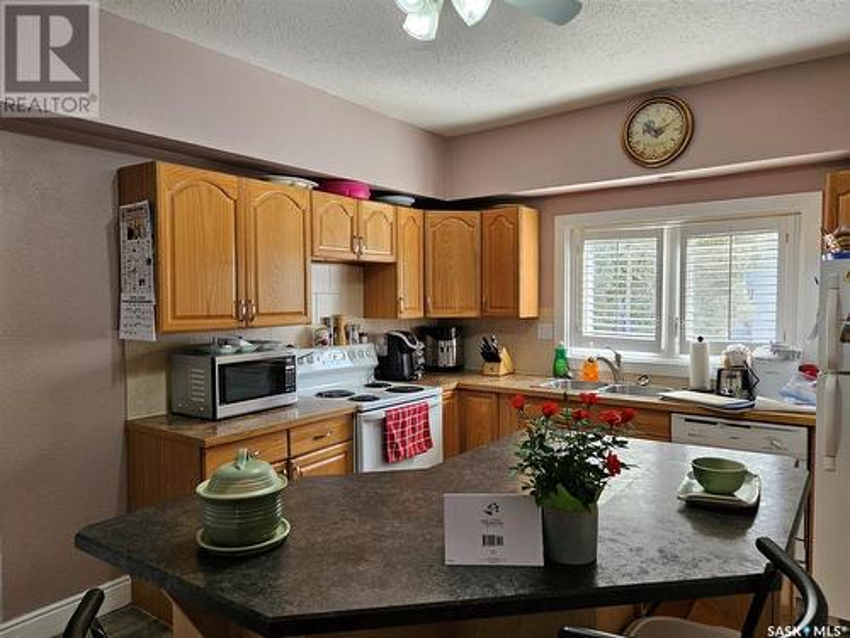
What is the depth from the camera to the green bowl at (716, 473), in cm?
150.9
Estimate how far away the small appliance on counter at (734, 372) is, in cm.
314.6
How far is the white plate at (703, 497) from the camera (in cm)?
150.2
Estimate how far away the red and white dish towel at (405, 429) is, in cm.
329.9
